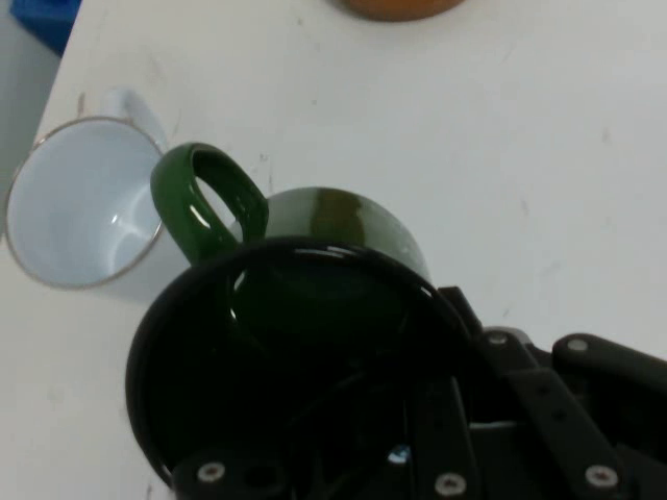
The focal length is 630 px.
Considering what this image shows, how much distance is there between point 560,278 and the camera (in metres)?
0.395

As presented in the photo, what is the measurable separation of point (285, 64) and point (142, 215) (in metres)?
0.154

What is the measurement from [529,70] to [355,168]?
0.135 m

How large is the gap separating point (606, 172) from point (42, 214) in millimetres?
358

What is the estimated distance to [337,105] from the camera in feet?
1.493

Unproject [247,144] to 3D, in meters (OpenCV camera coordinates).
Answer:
(-0.064, -0.077, 0.463)

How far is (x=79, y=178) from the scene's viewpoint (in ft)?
1.377

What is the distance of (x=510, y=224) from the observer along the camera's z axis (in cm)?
40.9

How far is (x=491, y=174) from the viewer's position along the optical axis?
420mm

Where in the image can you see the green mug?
(302,313)

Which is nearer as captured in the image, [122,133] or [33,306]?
[122,133]

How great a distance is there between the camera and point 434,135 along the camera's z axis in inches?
17.10

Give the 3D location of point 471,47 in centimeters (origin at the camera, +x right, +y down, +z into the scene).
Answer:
(9.6, -14.2, 44.4)

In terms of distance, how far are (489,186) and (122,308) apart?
0.883 ft

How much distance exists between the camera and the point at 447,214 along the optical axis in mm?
419

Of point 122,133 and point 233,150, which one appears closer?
point 122,133

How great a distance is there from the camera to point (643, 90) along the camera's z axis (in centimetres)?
41.2

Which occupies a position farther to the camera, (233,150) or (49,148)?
(233,150)
